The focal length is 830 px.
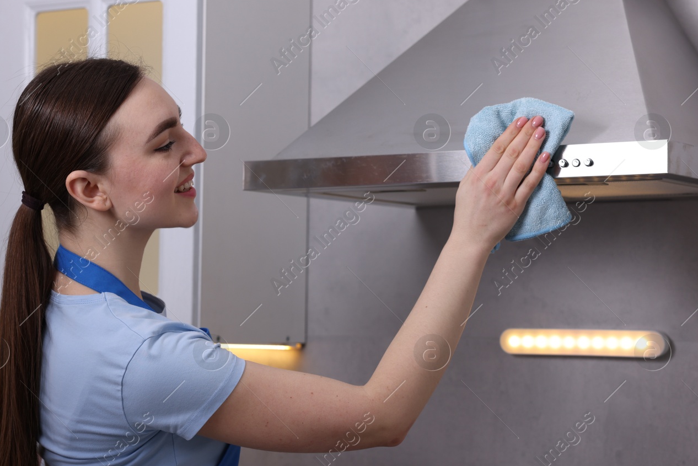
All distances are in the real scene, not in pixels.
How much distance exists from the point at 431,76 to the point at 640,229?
51 centimetres

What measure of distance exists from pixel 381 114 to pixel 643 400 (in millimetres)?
705

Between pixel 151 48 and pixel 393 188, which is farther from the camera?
pixel 151 48

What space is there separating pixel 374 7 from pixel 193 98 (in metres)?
0.51

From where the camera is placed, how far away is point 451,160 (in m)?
0.99

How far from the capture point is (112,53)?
139 centimetres

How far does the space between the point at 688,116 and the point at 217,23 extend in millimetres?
770

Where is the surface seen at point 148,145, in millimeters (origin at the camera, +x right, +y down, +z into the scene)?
(-200, -87, 818)

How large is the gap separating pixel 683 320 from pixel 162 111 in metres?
0.99

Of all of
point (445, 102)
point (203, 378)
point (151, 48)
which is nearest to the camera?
point (203, 378)

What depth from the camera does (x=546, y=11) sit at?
4.04 feet

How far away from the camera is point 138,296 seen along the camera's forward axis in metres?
0.87

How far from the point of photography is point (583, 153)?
2.92ft

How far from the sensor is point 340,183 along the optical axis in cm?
109

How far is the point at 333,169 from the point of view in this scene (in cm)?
110

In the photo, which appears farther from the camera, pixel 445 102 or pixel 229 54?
pixel 229 54

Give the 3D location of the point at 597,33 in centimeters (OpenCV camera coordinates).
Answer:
(34, -27, 115)

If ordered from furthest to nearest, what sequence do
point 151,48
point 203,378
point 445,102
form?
1. point 151,48
2. point 445,102
3. point 203,378

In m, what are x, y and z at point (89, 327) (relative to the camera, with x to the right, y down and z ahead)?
(-0.24, 0.09, 0.76)

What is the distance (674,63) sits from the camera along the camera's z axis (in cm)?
122

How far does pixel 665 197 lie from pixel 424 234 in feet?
1.47

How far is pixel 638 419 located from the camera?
1451mm

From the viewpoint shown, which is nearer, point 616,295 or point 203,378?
point 203,378
